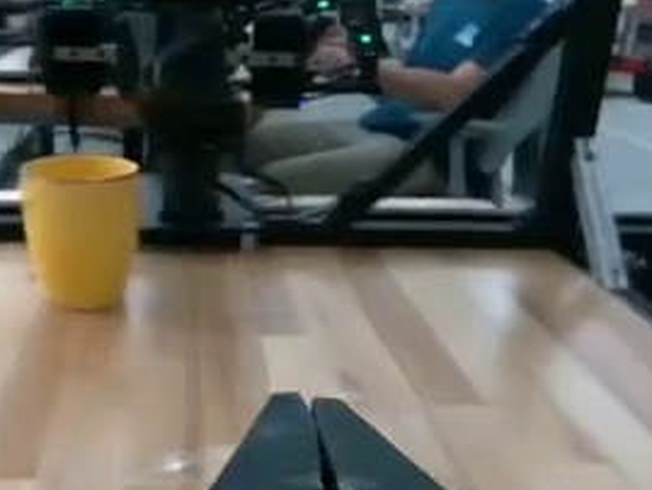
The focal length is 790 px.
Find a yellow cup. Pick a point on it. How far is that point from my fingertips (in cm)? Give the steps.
Where the fingertips would meet: at (318, 443), depth ≈ 11.0 cm
Yellow cup: at (81, 187), depth ≈ 57.8 cm
Ahead = object depth − fingertip depth = 57.8 − 11.0 = 46.8 cm
Right of the fingertips ≈ -13.1 cm
Down from the fingertips ≈ -10.6 cm
Distance = √(ahead² + right² + down²) = √(46.8² + (-13.1)² + (-10.6)²) = 49.7 cm
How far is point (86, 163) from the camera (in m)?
0.635
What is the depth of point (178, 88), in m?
0.561
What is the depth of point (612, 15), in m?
0.729
